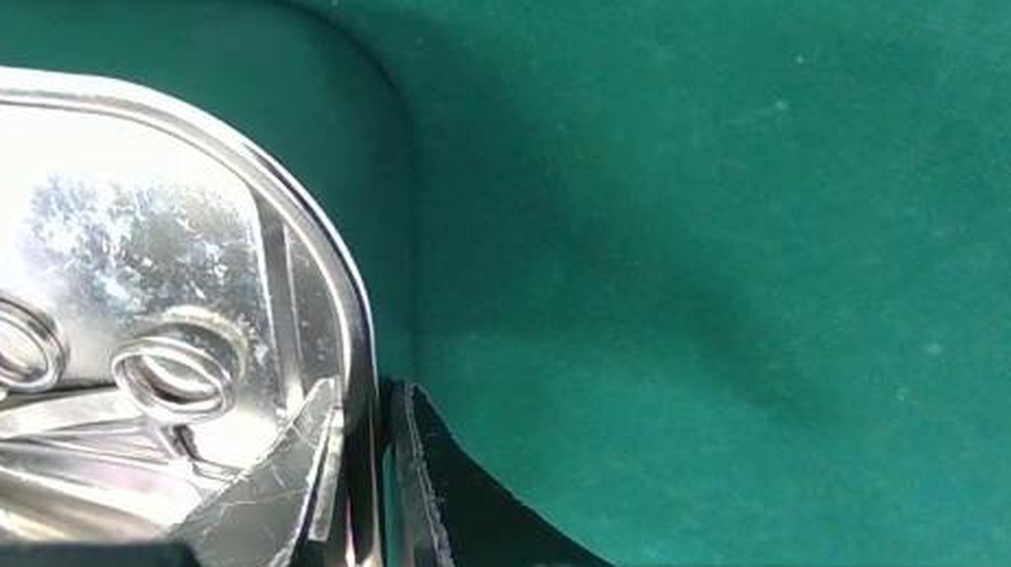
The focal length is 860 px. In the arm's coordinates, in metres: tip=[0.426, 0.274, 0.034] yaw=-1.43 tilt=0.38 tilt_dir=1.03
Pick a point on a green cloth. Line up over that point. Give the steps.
Green cloth: at (707, 16)
Going straight down, the gripper lands at: (386, 360)
Offset right in the image ≈ 0.042 m
Offset up in the image ≈ 0.066 m
Image right, in the arm's axes = (cos(yaw), sin(yaw)) = (cos(-1.43), sin(-1.43)) = (0.140, -0.990)
Image up, in the arm's axes = (-sin(yaw), cos(yaw)) = (0.990, 0.140)
Move = offset right × image right + offset up × image up = 0.042 × (0.140, -0.990) + 0.066 × (0.990, 0.140) = (0.071, -0.032) m
Goal = tip + move = (0.426, 0.274) + (0.071, -0.032) = (0.497, 0.242) m
Length of the move = √(0.071² + (-0.032)²) = 0.078 m
Already lined up (within 0.02 m)? 0.078 ≥ 0.02, so no
